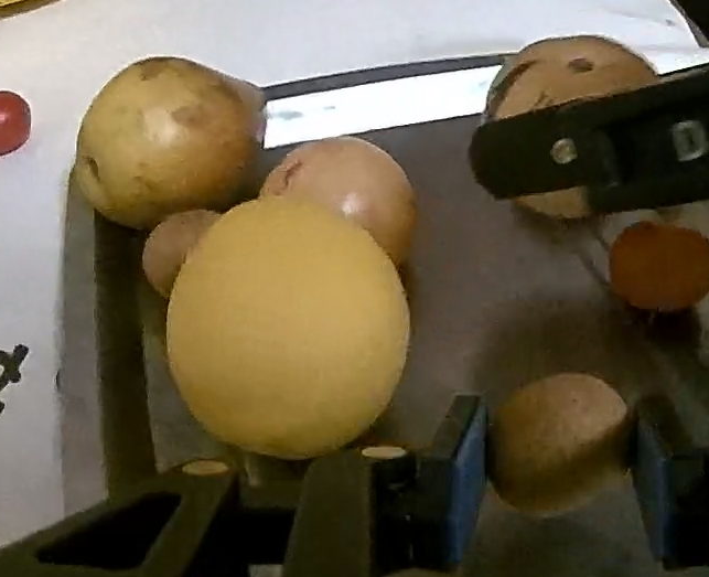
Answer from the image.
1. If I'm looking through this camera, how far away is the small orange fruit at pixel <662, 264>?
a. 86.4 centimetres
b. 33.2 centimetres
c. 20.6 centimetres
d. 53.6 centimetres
c
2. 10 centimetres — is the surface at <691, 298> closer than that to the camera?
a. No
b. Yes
a
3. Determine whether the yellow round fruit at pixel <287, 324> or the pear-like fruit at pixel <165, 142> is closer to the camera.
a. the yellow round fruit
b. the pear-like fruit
a
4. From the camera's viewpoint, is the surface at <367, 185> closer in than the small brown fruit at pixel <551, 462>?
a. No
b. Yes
a
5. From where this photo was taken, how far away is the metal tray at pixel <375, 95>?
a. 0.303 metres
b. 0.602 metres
a
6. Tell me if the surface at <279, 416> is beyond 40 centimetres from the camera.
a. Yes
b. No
b
